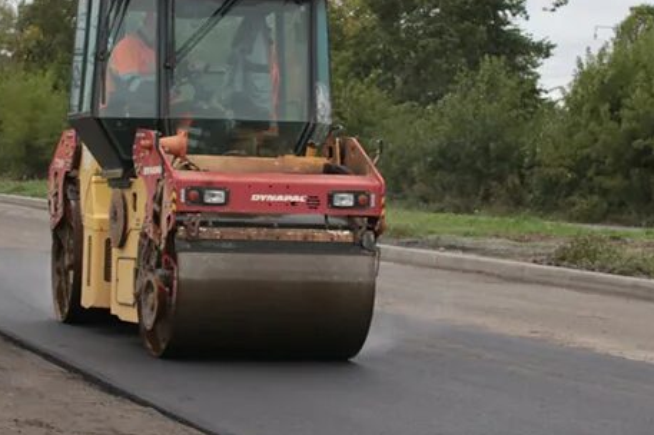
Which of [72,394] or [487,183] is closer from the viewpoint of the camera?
[72,394]

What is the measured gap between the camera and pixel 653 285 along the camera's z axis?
1971cm

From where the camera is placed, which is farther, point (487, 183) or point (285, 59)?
point (487, 183)

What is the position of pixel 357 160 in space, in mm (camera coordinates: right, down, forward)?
(216, -408, 13022)

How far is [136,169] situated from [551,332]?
431cm

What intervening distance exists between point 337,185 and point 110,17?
2.46m

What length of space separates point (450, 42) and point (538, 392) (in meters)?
45.8

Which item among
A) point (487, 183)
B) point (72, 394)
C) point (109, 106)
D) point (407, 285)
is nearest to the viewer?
point (72, 394)

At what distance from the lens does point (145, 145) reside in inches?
495

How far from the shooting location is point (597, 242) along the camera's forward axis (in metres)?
24.2

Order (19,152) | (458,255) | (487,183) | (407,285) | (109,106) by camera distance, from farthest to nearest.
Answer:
(19,152)
(487,183)
(458,255)
(407,285)
(109,106)

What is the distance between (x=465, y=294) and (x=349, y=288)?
719 centimetres

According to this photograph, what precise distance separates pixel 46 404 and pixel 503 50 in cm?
4928

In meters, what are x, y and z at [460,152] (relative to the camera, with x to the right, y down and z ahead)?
(2.67, -1.32, 36.56)

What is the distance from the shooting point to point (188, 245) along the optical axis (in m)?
11.9

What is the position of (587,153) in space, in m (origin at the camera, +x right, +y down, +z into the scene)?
(4.70, -1.16, 33.00)

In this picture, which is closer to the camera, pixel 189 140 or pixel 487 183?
pixel 189 140

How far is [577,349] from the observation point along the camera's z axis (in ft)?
46.0

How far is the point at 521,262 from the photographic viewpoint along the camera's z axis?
74.8 ft

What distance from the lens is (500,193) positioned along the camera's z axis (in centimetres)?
3615

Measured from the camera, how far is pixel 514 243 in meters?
26.0

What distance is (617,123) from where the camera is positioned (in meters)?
32.7

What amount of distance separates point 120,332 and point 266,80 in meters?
2.47
